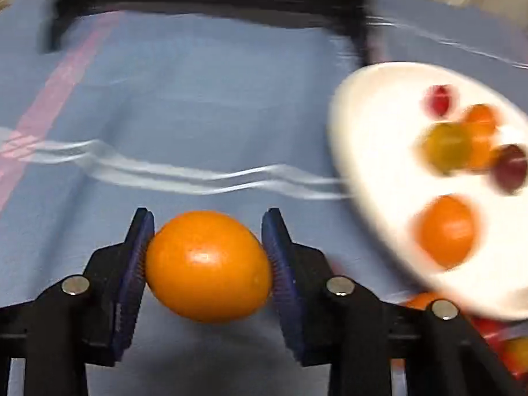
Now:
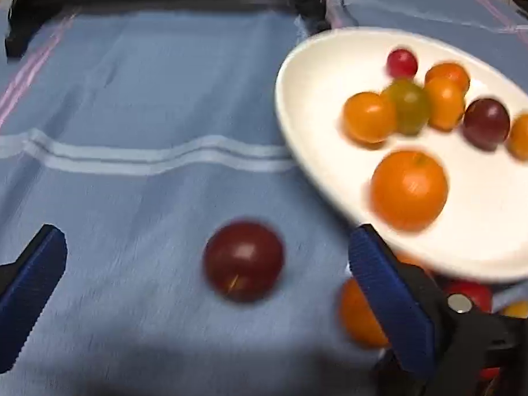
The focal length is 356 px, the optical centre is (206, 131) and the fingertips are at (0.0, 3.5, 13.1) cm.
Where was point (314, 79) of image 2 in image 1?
[366, 110]
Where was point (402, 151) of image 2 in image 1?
[449, 197]
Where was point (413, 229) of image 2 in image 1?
[449, 267]
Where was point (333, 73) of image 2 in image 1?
[383, 104]
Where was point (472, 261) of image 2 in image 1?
[494, 299]
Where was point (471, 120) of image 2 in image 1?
[500, 164]
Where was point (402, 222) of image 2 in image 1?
[440, 260]
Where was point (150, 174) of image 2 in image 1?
[210, 193]
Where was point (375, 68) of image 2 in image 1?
[417, 102]
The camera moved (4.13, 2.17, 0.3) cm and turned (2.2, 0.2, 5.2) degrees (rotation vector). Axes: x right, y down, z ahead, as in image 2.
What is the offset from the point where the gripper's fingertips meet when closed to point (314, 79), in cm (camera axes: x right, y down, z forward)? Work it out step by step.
Match in image 1: (366, 110)
Lens distortion: too large to triangulate
Estimated depth ≈ 26.7 cm
Right of the camera ≈ 8.4 cm
Down from the camera ≈ -4.0 cm
From the fingertips = (right, down, depth) - fingertips = (8.4, -4.0, 26.7) - (0.0, 3.5, 13.1) = (8.4, -7.5, 13.6) cm
Would the fingertips close on that exact spot? no
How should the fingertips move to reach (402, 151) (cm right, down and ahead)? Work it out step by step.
Match in image 1: (449, 197)
Lens distortion: too large to triangulate
Estimated depth ≈ 16.9 cm
Right of the camera ≈ 10.4 cm
Down from the camera ≈ 1.1 cm
From the fingertips = (right, down, depth) - fingertips = (10.4, 1.1, 16.9) - (0.0, 3.5, 13.1) = (10.4, -2.4, 3.8) cm
Would the fingertips close on that exact spot? no
